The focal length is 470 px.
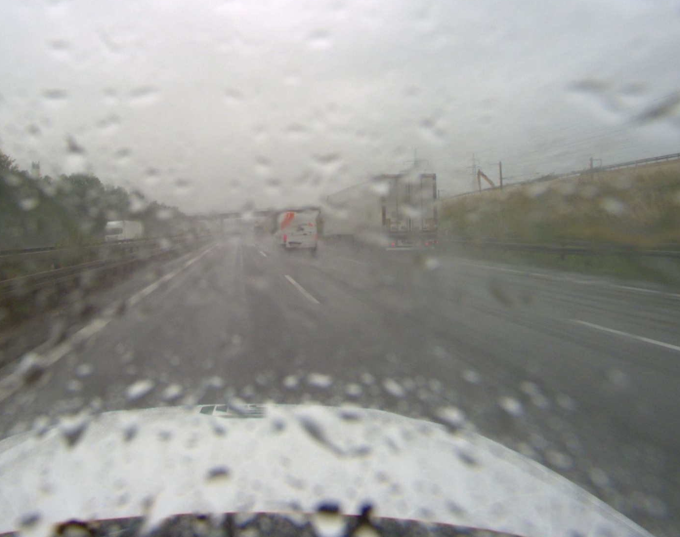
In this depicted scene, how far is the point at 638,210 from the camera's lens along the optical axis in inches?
959

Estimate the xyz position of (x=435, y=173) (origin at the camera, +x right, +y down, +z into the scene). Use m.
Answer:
(3.73, -4.03, 20.99)

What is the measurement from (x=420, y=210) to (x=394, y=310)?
4.68 m

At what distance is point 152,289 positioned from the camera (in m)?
11.7

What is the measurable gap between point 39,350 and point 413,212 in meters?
19.2

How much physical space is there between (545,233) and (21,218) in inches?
2392

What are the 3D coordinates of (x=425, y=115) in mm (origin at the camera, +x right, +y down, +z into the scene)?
(3626, -6858, 22259)

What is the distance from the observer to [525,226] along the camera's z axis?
29276 millimetres

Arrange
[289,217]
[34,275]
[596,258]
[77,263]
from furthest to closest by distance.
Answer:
1. [289,217]
2. [596,258]
3. [77,263]
4. [34,275]

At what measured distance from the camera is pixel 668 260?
16255 mm

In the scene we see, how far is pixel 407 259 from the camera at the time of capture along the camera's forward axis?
908 inches

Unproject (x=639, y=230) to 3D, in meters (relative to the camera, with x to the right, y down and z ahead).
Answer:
(11.21, -1.64, 21.59)

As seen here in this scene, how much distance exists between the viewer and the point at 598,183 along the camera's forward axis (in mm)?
30235

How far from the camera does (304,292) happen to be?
1123 centimetres

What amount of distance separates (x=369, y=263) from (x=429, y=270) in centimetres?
267

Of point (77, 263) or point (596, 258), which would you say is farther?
point (596, 258)

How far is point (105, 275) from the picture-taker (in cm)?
1217

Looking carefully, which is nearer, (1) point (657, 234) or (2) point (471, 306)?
(1) point (657, 234)

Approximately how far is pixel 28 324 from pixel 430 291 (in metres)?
18.1

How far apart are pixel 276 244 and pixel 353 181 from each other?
5.52 m

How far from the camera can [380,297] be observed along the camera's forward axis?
22.8 m

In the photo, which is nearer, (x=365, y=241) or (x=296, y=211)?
(x=365, y=241)

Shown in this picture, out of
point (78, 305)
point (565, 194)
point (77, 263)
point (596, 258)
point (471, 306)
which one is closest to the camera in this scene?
point (78, 305)
